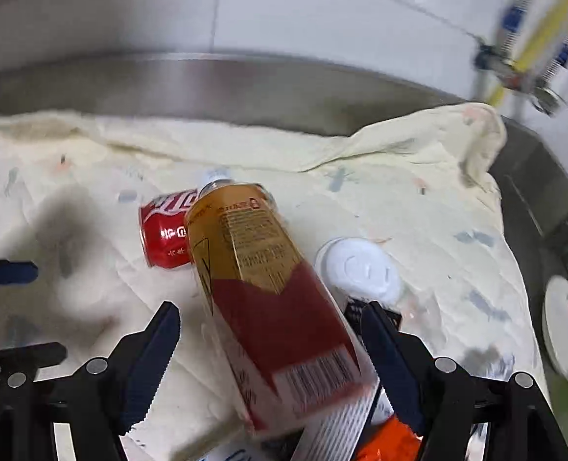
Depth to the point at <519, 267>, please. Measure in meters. 0.377 m
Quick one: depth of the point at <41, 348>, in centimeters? 11.3 cm
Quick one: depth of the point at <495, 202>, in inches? 15.8 in
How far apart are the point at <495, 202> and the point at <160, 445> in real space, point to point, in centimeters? 53.8 cm
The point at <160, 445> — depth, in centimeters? 17.3 cm
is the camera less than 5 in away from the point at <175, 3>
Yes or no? no
